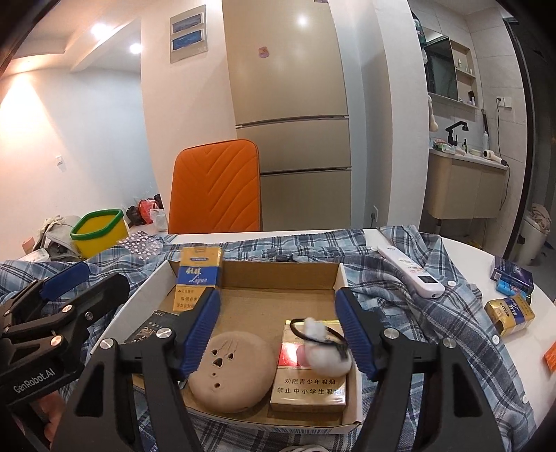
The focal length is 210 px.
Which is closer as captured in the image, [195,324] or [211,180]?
[195,324]

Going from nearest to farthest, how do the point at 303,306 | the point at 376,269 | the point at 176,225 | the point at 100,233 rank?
the point at 303,306
the point at 376,269
the point at 100,233
the point at 176,225

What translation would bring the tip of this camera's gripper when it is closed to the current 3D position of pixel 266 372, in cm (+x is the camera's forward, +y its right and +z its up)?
(1.8, -1.1, -7.5)

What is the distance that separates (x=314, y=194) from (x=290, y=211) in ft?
0.491

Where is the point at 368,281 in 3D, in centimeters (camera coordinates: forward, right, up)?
(25.3, 11.6, -6.0)

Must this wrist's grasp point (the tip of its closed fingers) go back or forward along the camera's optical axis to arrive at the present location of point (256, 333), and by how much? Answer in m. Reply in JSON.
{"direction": "forward", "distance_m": 0.080}

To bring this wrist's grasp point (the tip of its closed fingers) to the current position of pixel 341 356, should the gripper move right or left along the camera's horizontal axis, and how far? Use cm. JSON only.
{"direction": "right", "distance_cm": 4.4}

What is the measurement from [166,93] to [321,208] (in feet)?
4.732

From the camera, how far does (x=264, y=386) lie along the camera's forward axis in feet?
0.449

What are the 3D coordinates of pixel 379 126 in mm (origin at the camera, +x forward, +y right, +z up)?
(1038, 596, 634)

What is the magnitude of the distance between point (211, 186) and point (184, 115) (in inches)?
44.92

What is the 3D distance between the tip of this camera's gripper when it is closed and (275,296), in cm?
13.4

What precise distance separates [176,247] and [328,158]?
30.75 inches

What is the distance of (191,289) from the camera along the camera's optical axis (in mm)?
230

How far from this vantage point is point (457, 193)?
948mm

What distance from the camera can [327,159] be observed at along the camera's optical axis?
3.017ft

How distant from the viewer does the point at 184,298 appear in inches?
8.84

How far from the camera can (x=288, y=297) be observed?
0.832ft

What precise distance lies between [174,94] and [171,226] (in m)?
1.224

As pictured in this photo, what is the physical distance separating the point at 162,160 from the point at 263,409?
5.914 feet

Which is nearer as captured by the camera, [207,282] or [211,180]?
[207,282]

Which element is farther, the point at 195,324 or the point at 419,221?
the point at 419,221

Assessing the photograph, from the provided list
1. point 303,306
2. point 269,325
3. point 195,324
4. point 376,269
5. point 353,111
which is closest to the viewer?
point 195,324

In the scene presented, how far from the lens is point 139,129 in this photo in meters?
2.396

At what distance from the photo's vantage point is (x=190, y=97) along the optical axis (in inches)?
48.44

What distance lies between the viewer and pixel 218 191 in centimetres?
59.4

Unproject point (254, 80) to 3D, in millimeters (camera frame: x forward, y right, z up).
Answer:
(768, -106, 689)
